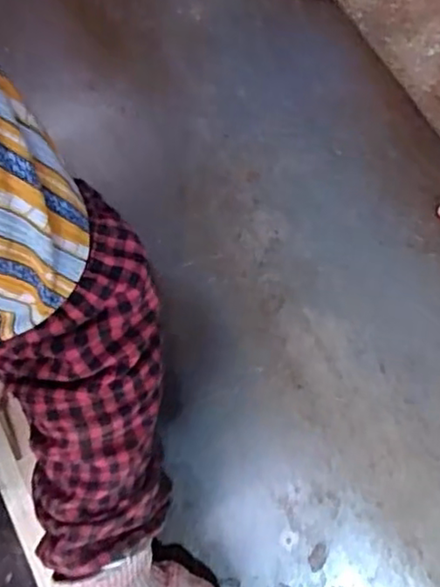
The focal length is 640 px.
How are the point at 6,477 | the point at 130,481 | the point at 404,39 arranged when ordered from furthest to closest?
1. the point at 404,39
2. the point at 6,477
3. the point at 130,481

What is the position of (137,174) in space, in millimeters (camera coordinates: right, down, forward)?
(-81, -119, 643)

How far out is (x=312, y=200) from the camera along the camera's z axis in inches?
24.17

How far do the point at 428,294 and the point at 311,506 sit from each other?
0.709 ft

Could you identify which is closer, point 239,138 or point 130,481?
point 130,481

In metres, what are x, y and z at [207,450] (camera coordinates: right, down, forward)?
(-0.010, 0.134, 0.558)

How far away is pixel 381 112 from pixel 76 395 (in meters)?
0.422

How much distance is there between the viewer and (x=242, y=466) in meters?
0.550

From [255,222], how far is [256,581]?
312mm

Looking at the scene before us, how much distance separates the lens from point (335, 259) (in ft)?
1.963

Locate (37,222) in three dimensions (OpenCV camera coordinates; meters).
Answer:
(-0.079, -0.031, 0.283)

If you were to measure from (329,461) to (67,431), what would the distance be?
24.0 cm

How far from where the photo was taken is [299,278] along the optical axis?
597mm

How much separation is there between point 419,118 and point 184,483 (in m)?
0.413

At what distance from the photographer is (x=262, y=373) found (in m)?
0.573

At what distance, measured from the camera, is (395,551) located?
0.513 metres

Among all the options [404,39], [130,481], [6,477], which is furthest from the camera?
[404,39]

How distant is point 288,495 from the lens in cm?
53.5

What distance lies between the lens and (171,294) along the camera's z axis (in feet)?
1.950

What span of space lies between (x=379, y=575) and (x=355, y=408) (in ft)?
0.431

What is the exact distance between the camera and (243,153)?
0.637 m

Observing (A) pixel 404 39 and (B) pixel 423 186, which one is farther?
(A) pixel 404 39

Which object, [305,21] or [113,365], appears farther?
[305,21]
